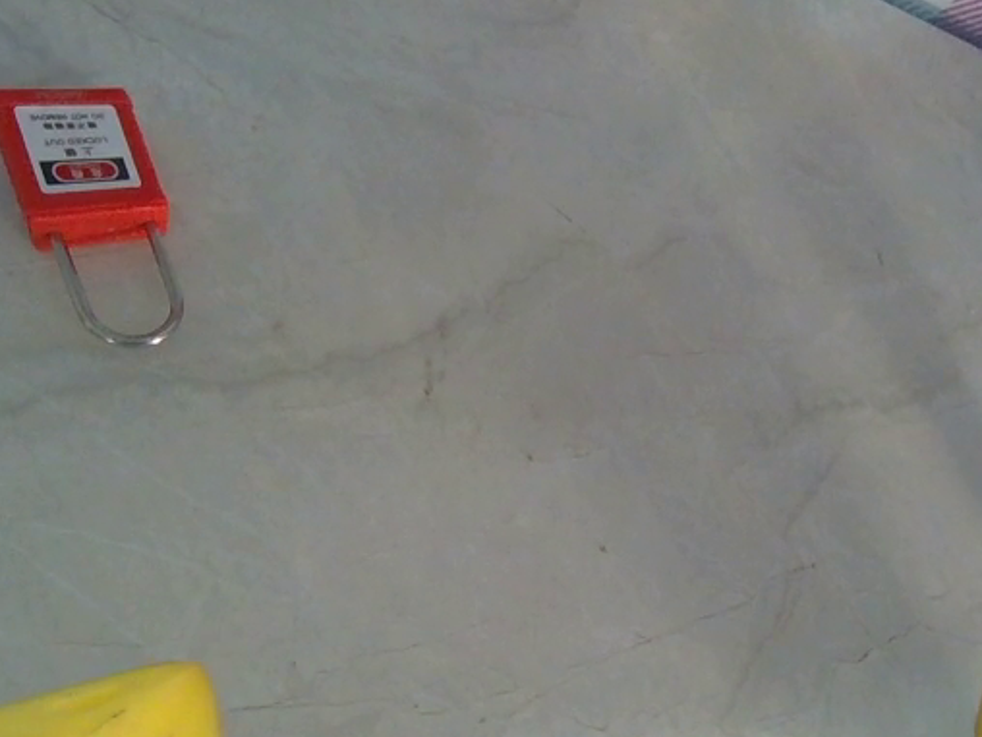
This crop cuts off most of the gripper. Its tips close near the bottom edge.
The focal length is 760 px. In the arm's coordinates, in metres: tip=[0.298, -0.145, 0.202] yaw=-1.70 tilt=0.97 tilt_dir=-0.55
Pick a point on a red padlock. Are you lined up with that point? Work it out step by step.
Red padlock: pixel (78, 157)
Where the gripper would land if it went straight down: (296, 725)
Gap right in the image ~ -0.095 m
Gap up in the image ~ 0.164 m
Image right, in the arm's axes = (cos(yaw), sin(yaw)) = (cos(-1.70), sin(-1.70)) = (-0.129, -0.992)
Image up, in the arm's axes = (-sin(yaw), cos(yaw)) = (0.992, -0.129)
Move = gap right * image right + gap up * image up = -0.095 * (-0.129, -0.992) + 0.164 * (0.992, -0.129) = (0.175, 0.073) m
Target = tip + move = (0.298, -0.145) + (0.175, 0.073) = (0.473, -0.072) m
Distance to move = sqrt(0.175**2 + 0.073**2) = 0.190 m
Lined up (within 0.02 m)? 0.190 >= 0.02, so no
